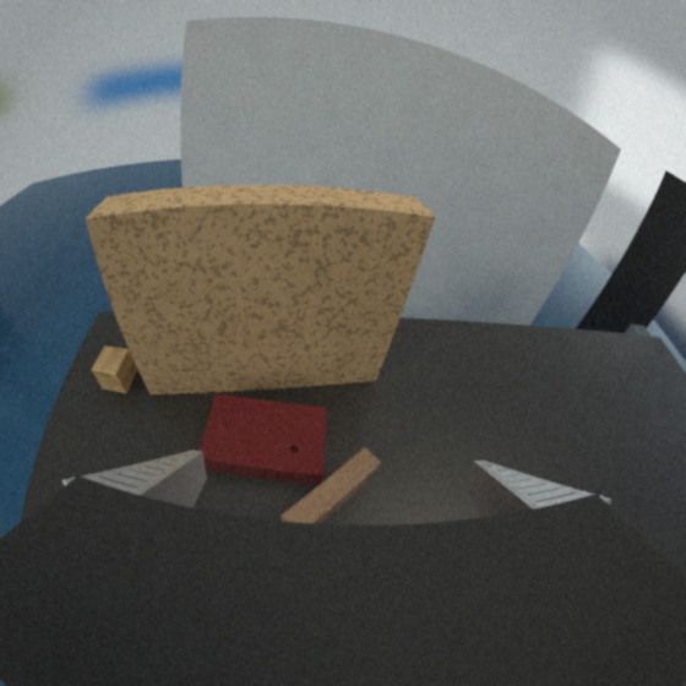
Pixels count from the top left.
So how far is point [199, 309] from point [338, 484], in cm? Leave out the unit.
11.4
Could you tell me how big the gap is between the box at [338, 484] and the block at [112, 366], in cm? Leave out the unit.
14.2
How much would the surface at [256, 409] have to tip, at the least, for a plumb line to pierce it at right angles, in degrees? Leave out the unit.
0
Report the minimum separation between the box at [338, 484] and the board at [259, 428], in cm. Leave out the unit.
0.5
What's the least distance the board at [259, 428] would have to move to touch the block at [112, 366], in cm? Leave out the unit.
7.3
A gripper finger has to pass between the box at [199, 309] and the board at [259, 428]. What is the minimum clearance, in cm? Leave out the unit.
1.2
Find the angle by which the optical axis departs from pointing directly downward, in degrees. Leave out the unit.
46
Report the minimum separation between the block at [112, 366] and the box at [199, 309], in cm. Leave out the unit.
1.5
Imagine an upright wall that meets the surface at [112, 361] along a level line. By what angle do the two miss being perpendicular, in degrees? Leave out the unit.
0
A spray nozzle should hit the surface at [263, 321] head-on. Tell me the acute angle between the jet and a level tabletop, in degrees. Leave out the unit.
0
